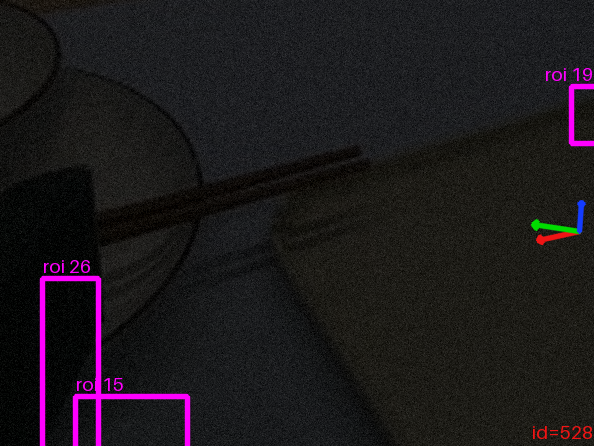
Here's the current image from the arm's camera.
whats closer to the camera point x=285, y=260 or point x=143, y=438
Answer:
point x=143, y=438
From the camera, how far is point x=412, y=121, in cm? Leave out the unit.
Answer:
35.6
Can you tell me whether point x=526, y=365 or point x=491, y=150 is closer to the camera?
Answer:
point x=526, y=365
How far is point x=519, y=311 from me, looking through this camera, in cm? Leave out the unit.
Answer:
27.0
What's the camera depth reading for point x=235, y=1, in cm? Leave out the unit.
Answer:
43.6
